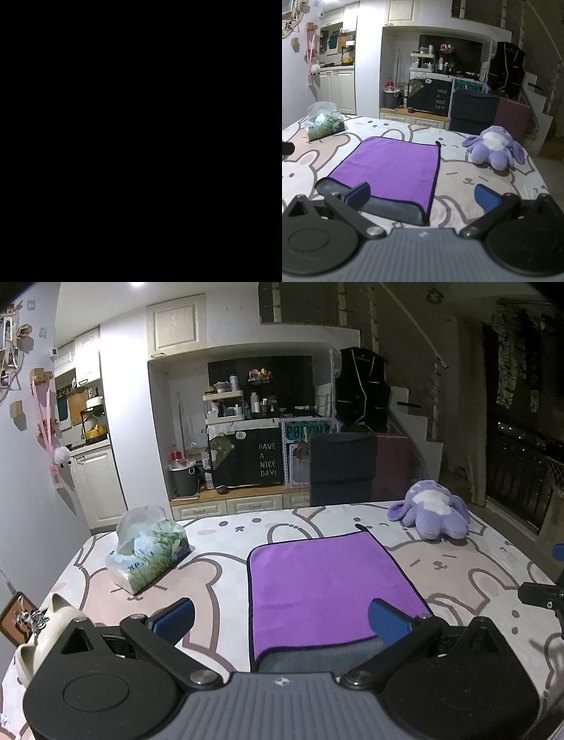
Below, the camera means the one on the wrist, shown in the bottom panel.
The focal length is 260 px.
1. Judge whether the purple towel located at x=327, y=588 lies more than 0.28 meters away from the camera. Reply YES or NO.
YES.
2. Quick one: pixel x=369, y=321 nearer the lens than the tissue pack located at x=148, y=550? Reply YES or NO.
NO.
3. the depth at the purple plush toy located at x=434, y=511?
Depth: 55.5 centimeters.
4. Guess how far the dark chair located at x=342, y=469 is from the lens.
Depth: 130.9 centimeters.
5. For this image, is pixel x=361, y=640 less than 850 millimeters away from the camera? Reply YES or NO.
YES.
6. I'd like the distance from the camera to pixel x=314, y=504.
I'd estimate 140.1 centimeters.
